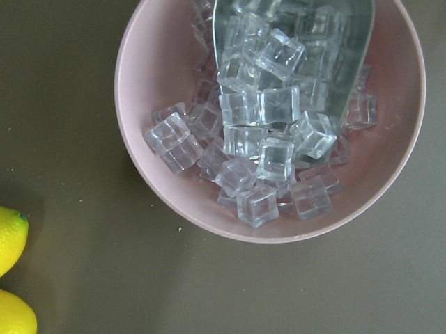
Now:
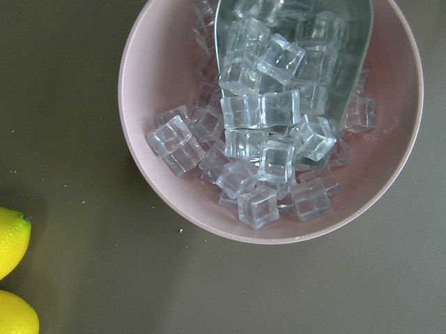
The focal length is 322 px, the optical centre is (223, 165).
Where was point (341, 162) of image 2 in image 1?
[341, 160]
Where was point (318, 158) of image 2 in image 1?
[318, 156]
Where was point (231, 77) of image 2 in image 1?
[230, 73]
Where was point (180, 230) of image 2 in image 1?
[179, 229]
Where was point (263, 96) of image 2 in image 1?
[262, 92]
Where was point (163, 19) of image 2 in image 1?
[160, 14]
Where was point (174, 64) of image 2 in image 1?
[172, 60]
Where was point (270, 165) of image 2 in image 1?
[269, 163]
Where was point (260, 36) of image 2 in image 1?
[259, 31]
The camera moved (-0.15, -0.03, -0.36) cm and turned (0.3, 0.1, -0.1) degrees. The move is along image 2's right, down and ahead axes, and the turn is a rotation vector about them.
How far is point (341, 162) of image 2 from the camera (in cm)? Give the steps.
In image 1: (341, 160)
Lens distortion: small
Corrected for the turn = (341, 160) rotated by (-0.3, -0.1, 0.1) degrees = (340, 162)
Parallax in x = 340 − 341 = -1 px, too small to triangulate
Depth by eye ≈ 26.5 cm
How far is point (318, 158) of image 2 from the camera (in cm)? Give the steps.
In image 1: (318, 156)
Lens distortion: small
Corrected for the turn = (318, 156) rotated by (-0.3, -0.1, 0.1) degrees = (317, 158)
Parallax in x = 317 − 318 = -1 px, too small to triangulate
Depth by eye ≈ 22.3 cm
